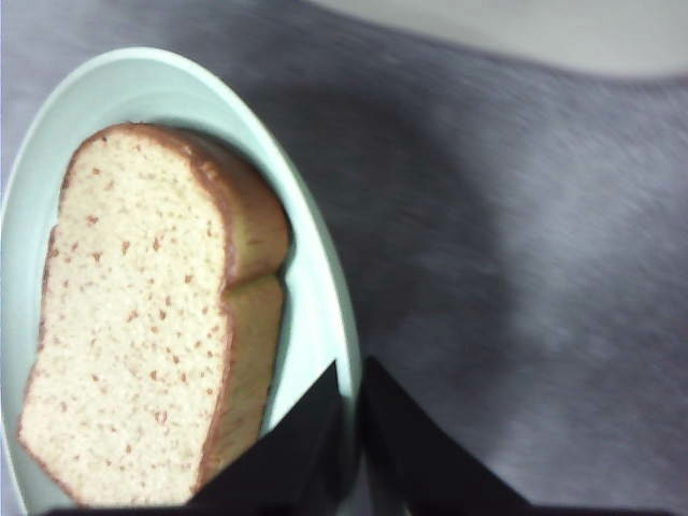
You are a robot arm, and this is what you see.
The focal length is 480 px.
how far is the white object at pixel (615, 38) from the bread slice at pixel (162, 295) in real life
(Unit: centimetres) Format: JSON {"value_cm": 14}
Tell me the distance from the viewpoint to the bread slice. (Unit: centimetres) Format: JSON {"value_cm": 14}
